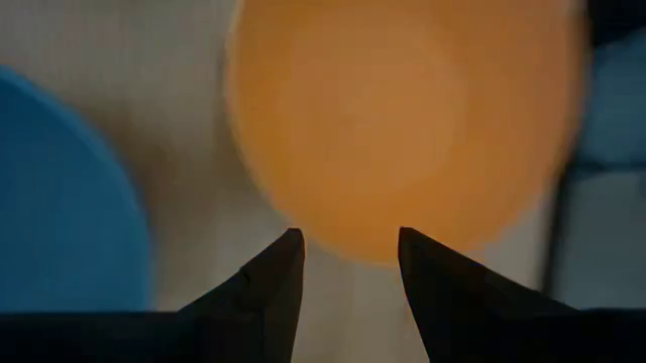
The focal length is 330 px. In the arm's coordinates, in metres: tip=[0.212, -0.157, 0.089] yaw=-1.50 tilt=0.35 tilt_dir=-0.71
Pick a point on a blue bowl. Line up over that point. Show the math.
Blue bowl: pixel (61, 202)
Spot straight below the gripper: (304, 200)
Offset right in the picture ≈ -0.130 m
Offset up in the picture ≈ 0.003 m
Picture right, in the arm's axes = (cos(yaw), sin(yaw)) = (cos(-1.50), sin(-1.50)) = (0.071, -0.997)
Picture up, in the arm's axes = (-sin(yaw), cos(yaw)) = (0.997, 0.071)
Move = offset right × picture right + offset up × picture up = -0.130 × (0.071, -0.997) + 0.003 × (0.997, 0.071) = (-0.006, 0.130) m
New position = tip + move = (0.212, -0.157) + (-0.006, 0.130) = (0.206, -0.027) m
Distance to move = √((-0.006)² + 0.130²) = 0.130 m
Lined up already (within 0.02 m)? 0.130 ≥ 0.02, so no
